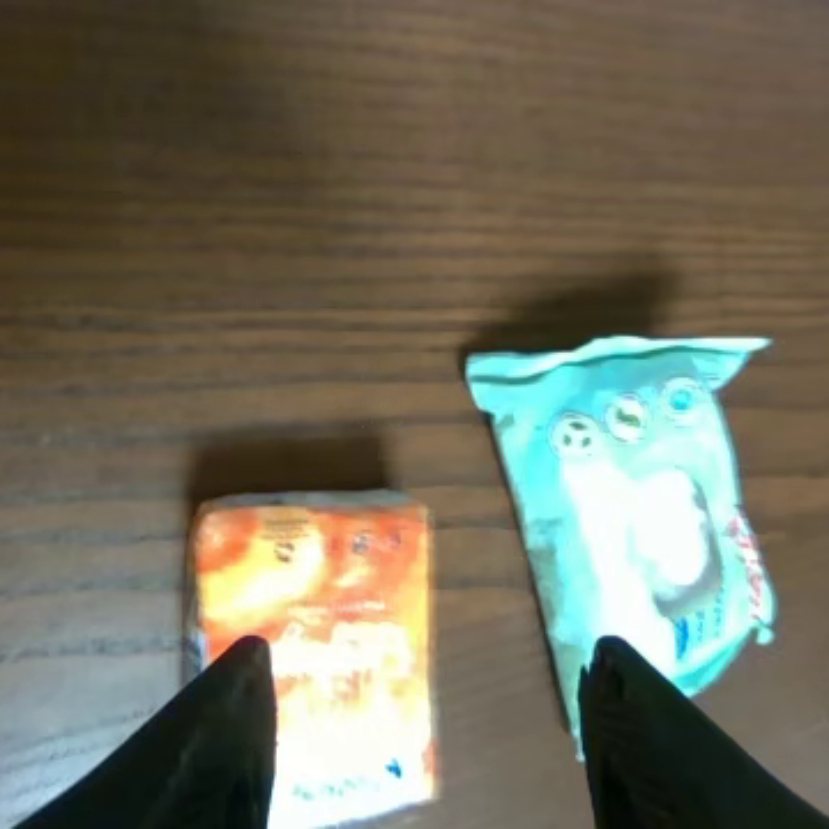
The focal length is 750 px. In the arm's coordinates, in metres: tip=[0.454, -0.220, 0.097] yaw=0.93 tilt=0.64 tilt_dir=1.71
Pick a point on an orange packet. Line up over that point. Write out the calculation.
Orange packet: at (314, 650)
Going straight down, the gripper lands at: (263, 567)
Error right in the image ≈ 0.011 m
Error up in the image ≈ -0.019 m
Image right, in the arm's axes = (cos(yaw), sin(yaw)) = (cos(0.93), sin(0.93)) = (0.598, 0.802)
Image up, in the arm's axes = (-sin(yaw), cos(yaw)) = (-0.802, 0.598)
Move = error right × image right + error up × image up = 0.011 × (0.598, 0.802) + (-0.019) × (-0.802, 0.598) = (0.022, -0.003) m
New position = tip + move = (0.454, -0.220) + (0.022, -0.003) = (0.476, -0.223) m
Distance to move = √(0.022² + (-0.003)²) = 0.022 m
Lined up before the move (within 0.02 m)? 0.022 ≥ 0.02, so no
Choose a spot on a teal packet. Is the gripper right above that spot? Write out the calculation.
Teal packet: at (636, 528)
Going straight down, the gripper lands at: (263, 567)
Error right in the image ≈ 0.099 m
Error up in the image ≈ 0.001 m
Image right, in the arm's axes = (cos(yaw), sin(yaw)) = (cos(0.93), sin(0.93)) = (0.598, 0.802)
Image up, in the arm's axes = (-sin(yaw), cos(yaw)) = (-0.802, 0.598)
Move = error right × image right + error up × image up = 0.099 × (0.598, 0.802) + 0.001 × (-0.802, 0.598) = (0.058, 0.080) m
New position = tip + move = (0.454, -0.220) + (0.058, 0.080) = (0.512, -0.140) m
Distance to move = √(0.058² + 0.080²) = 0.099 m
Lined up (within 0.02 m)? 0.099 ≥ 0.02, so no
